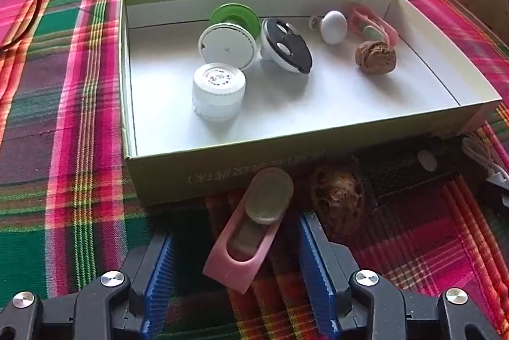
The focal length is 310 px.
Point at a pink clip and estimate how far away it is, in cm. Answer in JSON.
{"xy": [239, 250], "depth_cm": 10.4}
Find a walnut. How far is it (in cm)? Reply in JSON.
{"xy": [374, 56], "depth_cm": 18.7}
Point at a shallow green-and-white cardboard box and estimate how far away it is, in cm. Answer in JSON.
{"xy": [293, 120], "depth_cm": 16.7}
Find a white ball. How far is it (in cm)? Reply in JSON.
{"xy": [335, 24], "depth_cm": 20.5}
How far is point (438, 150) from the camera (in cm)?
14.2
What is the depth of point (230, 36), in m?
0.165
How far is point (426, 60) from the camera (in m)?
0.225
